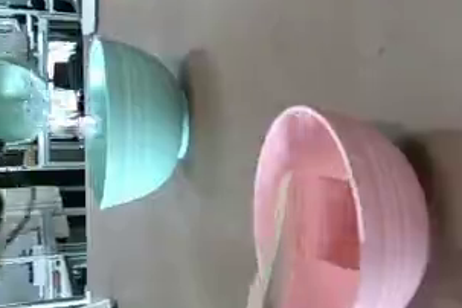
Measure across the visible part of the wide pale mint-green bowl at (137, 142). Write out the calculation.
Actual size ≈ 16.5 cm
Opposite edges: (137, 49), (137, 198)
Apparent size = 198 − 49 = 149 px
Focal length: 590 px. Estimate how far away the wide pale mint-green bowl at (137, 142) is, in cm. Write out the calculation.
Depth = focal length × actual size ÷ apparent size = 590 × 16.5 ÷ 149 = 65.3 cm
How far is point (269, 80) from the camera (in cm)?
46.6
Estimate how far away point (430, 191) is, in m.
0.28
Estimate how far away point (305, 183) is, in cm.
33.5
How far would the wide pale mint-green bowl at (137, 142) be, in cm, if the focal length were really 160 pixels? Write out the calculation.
Depth = focal length × actual size ÷ apparent size = 160 × 16.5 ÷ 149 = 17.7 cm
